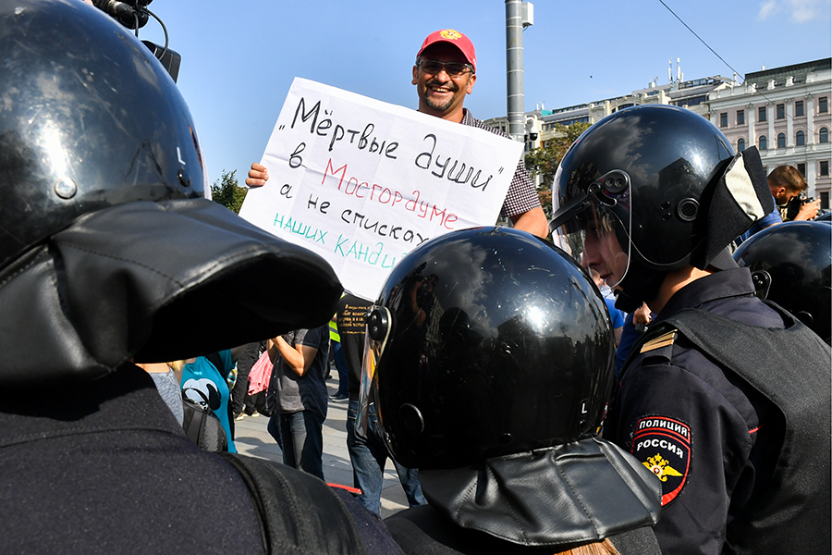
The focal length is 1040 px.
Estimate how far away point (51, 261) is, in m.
1.635
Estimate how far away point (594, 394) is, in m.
2.053
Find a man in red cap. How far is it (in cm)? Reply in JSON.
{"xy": [446, 104], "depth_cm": 329.7}
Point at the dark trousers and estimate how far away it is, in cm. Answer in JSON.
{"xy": [299, 440], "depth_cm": 429.9}
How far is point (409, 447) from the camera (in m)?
2.060
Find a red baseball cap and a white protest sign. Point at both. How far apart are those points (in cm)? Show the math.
Red baseball cap: pixel (453, 41), depth ≈ 328.0 cm
White protest sign: pixel (373, 180), depth ≈ 317.0 cm
Offset across the image ≈ 51.6 cm
Depth offset = 328.0 - 317.0 = 11.0 cm
Straight-line distance = sqrt(offset across the image^2 + depth offset^2) = sqrt(51.6^2 + 11.0^2) = 52.8 cm
